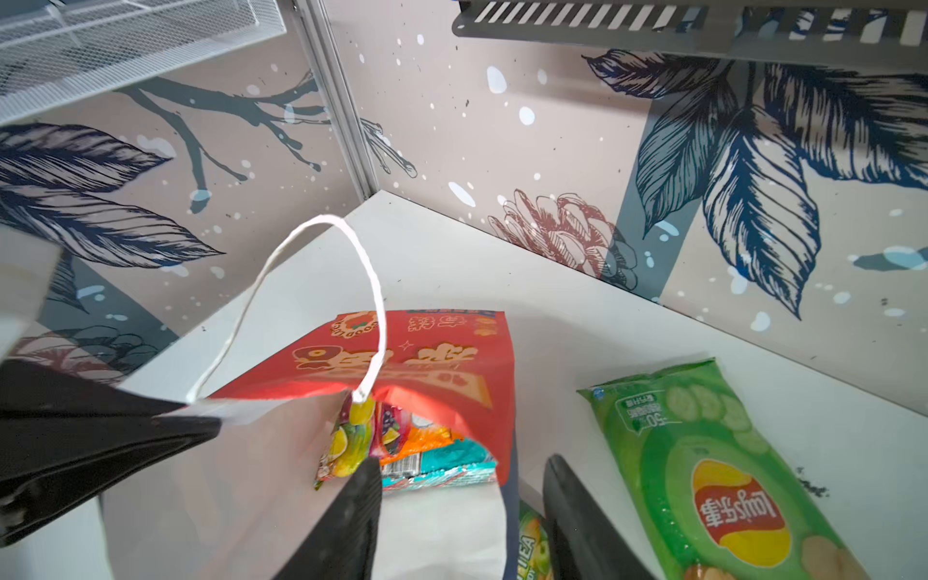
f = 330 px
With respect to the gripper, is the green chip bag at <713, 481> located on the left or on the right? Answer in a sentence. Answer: Measured against the claw, the green chip bag at <713, 481> lies right.
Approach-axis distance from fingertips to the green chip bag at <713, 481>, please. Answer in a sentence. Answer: The gripper's remaining advance to be level with the green chip bag at <713, 481> is 12.5 cm.
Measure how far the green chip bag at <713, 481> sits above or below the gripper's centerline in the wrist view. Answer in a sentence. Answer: In the tool frame, the up-or-down offset from the tool line to the green chip bag at <713, 481> is 19.5 cm down.
